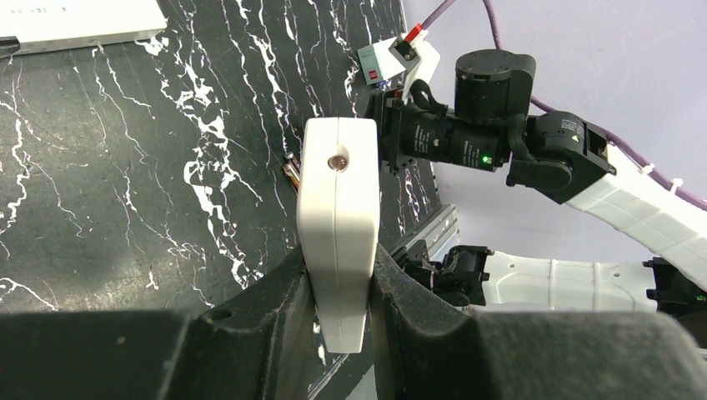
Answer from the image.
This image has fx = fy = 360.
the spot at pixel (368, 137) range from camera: 10 centimetres
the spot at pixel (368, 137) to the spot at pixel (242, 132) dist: 30 centimetres
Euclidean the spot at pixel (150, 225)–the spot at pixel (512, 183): 34 centimetres
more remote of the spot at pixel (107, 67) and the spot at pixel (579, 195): the spot at pixel (579, 195)
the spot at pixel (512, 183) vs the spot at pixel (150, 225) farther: the spot at pixel (512, 183)
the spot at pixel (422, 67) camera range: 39 centimetres
